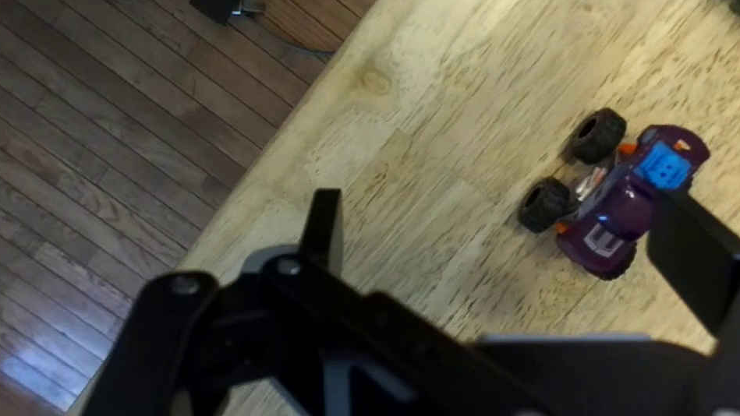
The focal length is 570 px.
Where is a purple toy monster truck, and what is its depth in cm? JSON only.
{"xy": [596, 216], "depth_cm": 24.1}
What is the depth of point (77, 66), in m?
1.184
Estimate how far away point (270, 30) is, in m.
1.163
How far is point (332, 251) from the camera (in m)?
0.128
